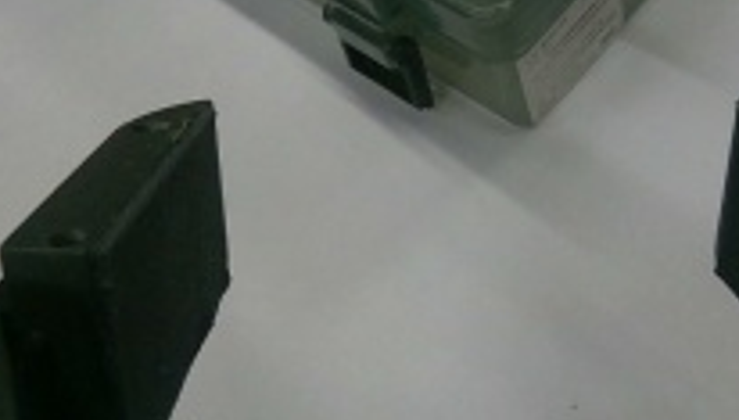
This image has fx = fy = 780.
What's the depth to the surface at 686,217?
=> 162 mm
Tell me how far into the scene the surface at 737,192 sits, measured from the camera.
=> 97 mm
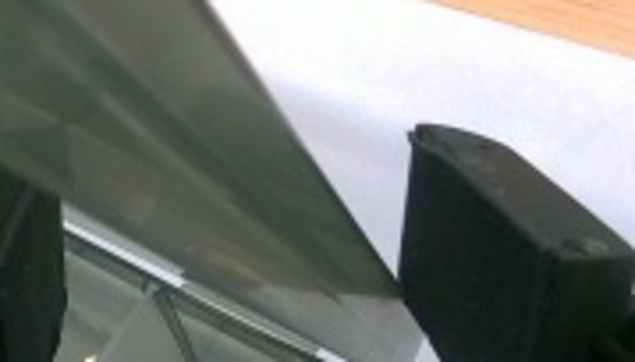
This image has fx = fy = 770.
What's the depth to the surface at 338,125?
=> 229 mm
Tell me how far into the scene the surface at 313,62 sits, measured from the camera.
=> 245 mm
